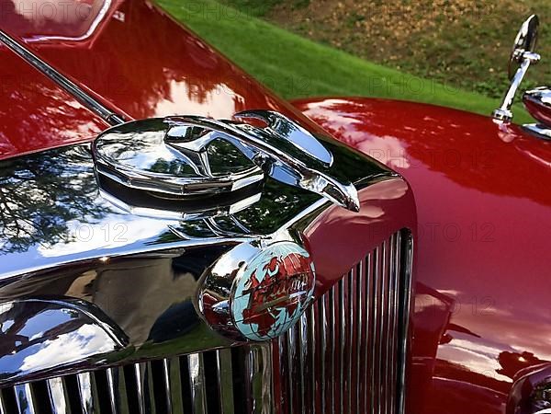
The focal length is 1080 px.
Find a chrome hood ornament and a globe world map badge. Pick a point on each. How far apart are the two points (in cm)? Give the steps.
Chrome hood ornament: pixel (213, 160), depth ≈ 68.3 cm
Globe world map badge: pixel (273, 291), depth ≈ 65.1 cm
Offset in the image plane ≈ 8.9 cm
Depth offset = 68.3 - 65.1 = 3.2 cm
Total distance = √(offset in the image plane² + depth offset²) = √(8.9² + 3.2²) = 9.5 cm
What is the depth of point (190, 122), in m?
0.69
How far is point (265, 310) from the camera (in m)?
0.65
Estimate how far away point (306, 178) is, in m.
0.70
